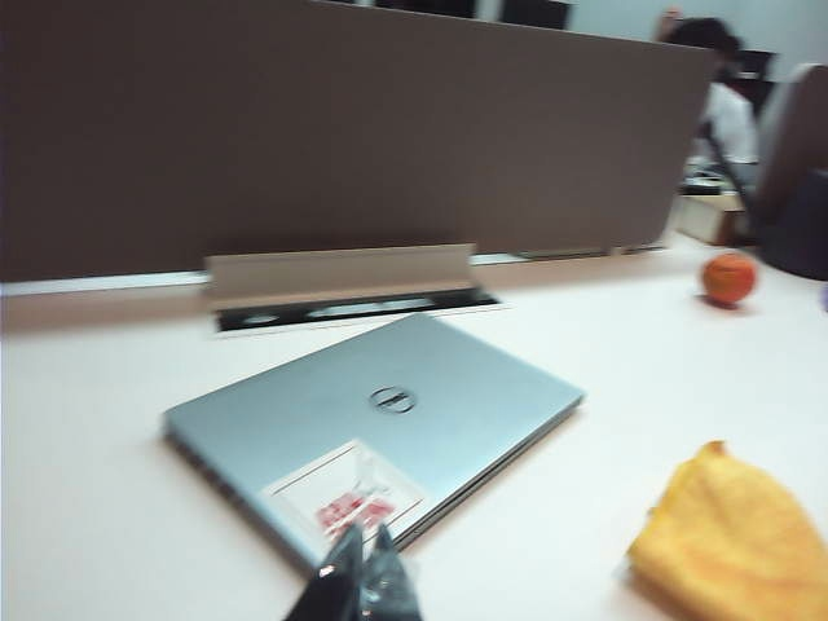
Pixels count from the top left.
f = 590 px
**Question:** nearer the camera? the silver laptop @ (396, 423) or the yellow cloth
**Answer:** The yellow cloth is the nearer one.

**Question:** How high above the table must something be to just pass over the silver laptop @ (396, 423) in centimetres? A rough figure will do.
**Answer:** It reaches 2 centimeters.

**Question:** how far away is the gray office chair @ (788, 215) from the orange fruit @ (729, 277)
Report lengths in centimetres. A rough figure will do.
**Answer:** Around 32 centimeters.

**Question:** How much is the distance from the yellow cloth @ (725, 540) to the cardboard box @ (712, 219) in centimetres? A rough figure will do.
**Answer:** ~90 centimeters

